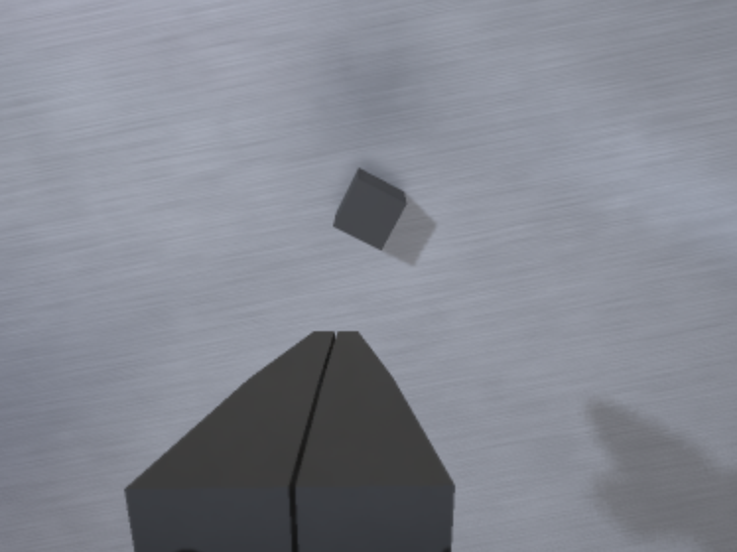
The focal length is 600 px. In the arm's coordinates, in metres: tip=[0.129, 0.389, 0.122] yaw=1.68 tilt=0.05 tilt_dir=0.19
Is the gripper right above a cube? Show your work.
Cube: pixel (369, 209)
Going straight down, the gripper lands at: (356, 185)
Gap right in the picture ~ 0.008 m
Gap up in the picture ~ -0.014 m
Picture right, in the arm's axes = (cos(yaw), sin(yaw)) = (cos(1.68), sin(1.68)) = (-0.109, 0.994)
Picture up, in the arm's axes = (-sin(yaw), cos(yaw)) = (-0.994, -0.109)
Move = gap right * picture right + gap up * picture up = 0.008 * (-0.109, 0.994) + (-0.014) * (-0.994, -0.109) = (0.013, 0.009) m
New position = tip + move = (0.129, 0.389) + (0.013, 0.009) = (0.142, 0.398) m
Length of the move = sqrt(0.013**2 + 0.009**2) = 0.016 m
Lined up (within 0.02 m)? 0.016 < 0.02, so yes
